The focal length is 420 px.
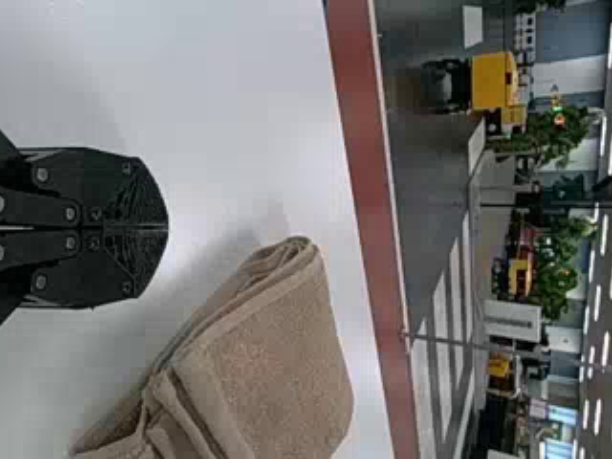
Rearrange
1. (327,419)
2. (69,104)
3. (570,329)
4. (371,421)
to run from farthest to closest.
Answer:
(570,329) → (371,421) → (327,419) → (69,104)

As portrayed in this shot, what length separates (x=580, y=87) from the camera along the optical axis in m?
11.988

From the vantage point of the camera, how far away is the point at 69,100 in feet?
0.675

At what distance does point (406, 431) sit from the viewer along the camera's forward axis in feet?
12.697

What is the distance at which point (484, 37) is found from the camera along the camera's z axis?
7.424 metres

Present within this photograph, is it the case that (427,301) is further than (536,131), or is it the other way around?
(536,131)

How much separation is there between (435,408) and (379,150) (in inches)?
127.37

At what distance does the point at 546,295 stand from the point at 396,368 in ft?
24.015

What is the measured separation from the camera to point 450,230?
5.236m

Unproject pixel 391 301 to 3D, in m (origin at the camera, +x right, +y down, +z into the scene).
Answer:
(0.706, 0.596, 3.445)

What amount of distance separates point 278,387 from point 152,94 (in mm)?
211

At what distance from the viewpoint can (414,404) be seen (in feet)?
13.161

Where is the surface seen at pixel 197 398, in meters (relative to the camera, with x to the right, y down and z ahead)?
(-0.059, 0.092, 0.225)

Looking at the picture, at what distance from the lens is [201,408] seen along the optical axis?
22.7 centimetres

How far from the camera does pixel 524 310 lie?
23.821 ft

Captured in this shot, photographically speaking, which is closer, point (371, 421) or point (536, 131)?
point (371, 421)

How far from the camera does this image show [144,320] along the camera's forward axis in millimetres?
255

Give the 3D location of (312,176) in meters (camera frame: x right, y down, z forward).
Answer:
(0.007, -0.053, 0.417)

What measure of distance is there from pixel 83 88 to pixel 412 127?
12.453 ft

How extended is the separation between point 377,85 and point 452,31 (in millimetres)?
2851

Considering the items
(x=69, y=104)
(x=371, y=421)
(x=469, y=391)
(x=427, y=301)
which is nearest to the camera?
(x=69, y=104)

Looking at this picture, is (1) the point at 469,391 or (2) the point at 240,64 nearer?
(2) the point at 240,64
